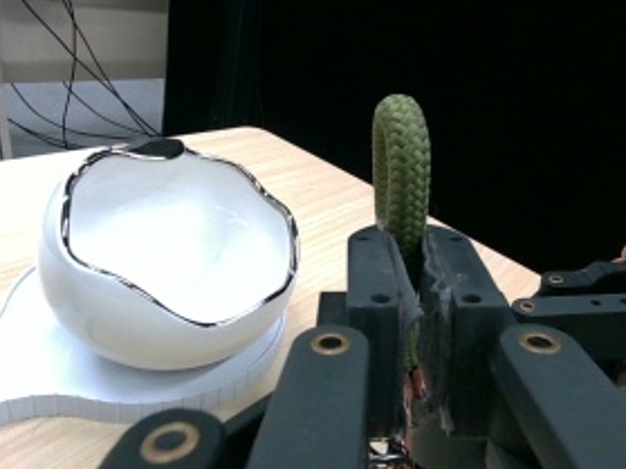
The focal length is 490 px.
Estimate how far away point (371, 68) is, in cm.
114.5
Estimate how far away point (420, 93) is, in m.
1.088
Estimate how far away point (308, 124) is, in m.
1.320
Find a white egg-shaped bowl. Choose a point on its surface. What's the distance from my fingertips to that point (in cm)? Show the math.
Where the fingertips would meet: at (407, 263), depth ≈ 11.4 cm
White egg-shaped bowl: at (169, 247), depth ≈ 31.4 cm
Ahead = object depth - fingertip depth = 31.4 - 11.4 = 20.0 cm
Right of the fingertips ≈ -13.6 cm
Down from the fingertips ≈ 0.3 cm
Total distance = sqrt(ahead^2 + right^2 + down^2) = sqrt(20.0^2 + (-13.6)^2 + 0.3^2) = 24.2 cm
